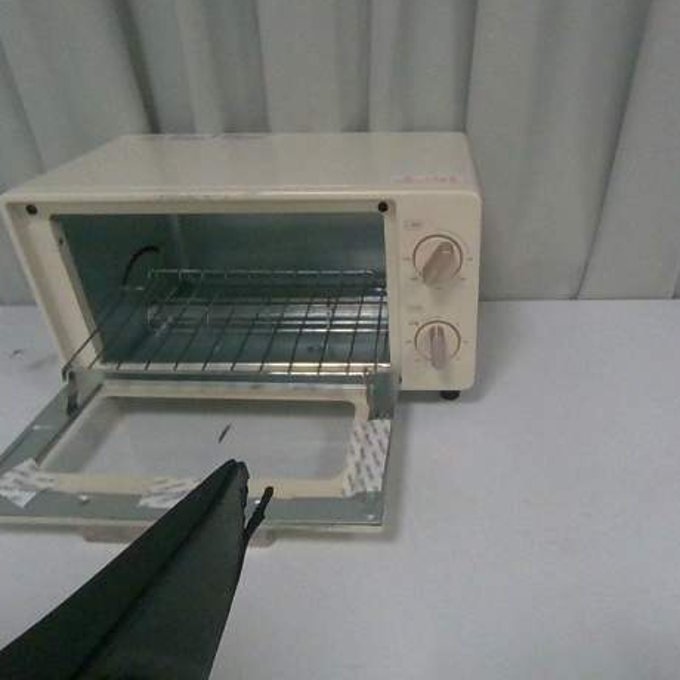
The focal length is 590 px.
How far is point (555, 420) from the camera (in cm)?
52.3
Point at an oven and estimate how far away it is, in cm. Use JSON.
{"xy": [244, 291], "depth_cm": 61.8}
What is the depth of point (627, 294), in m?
0.667
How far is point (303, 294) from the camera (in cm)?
61.7
